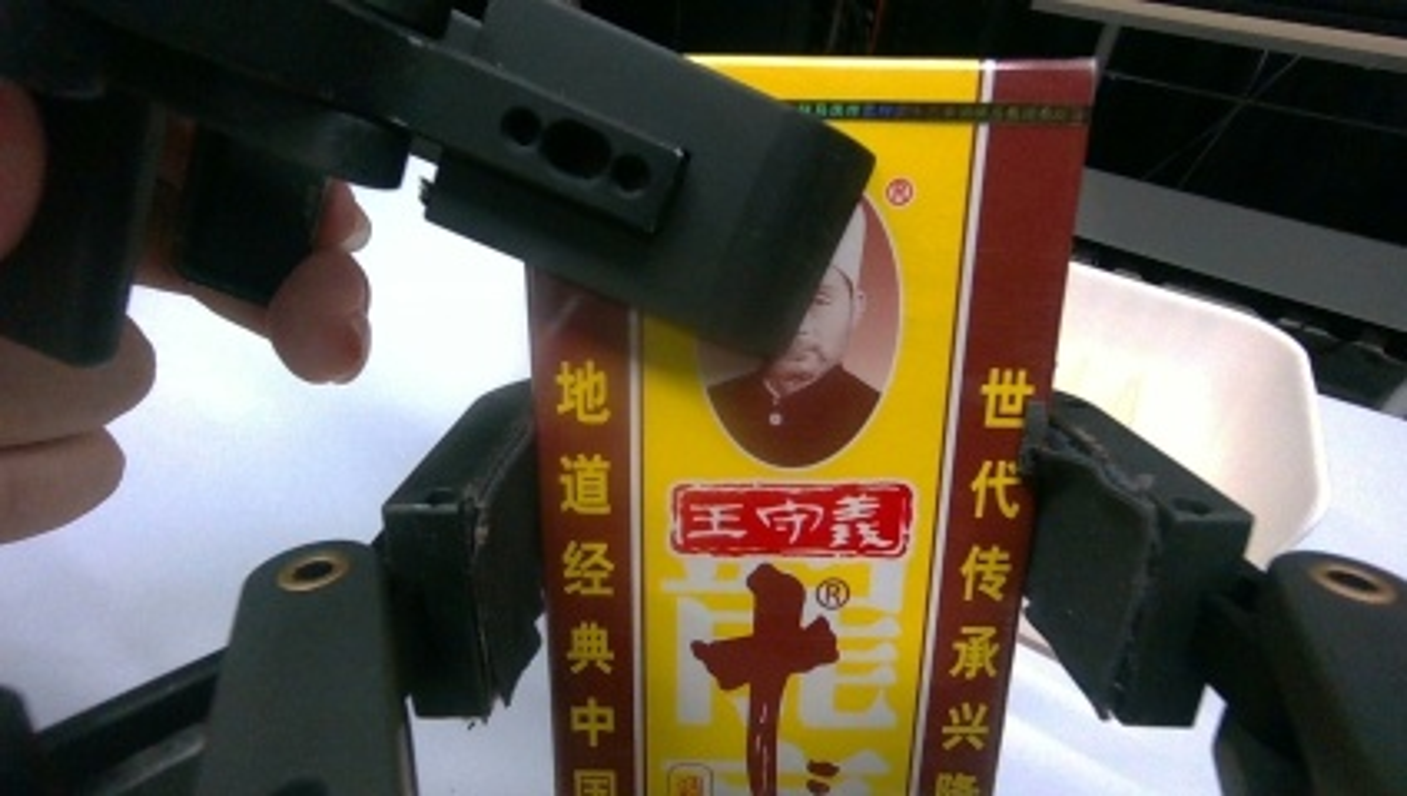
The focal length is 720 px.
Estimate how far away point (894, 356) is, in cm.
7.8
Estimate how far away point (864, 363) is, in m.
0.08
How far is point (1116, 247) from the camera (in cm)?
167.7
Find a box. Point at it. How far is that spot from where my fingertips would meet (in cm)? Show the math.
Where the fingertips would meet: at (759, 439), depth ~ 11.2 cm
Box: at (788, 502), depth ~ 7.9 cm
Ahead = object depth - fingertip depth = 7.9 - 11.2 = -3.3 cm
Right of the fingertips ~ 0.1 cm
Down from the fingertips ~ 0.5 cm
Total distance = sqrt(ahead**2 + right**2 + down**2) = sqrt((-3.3)**2 + 0.1**2 + 0.5**2) = 3.3 cm
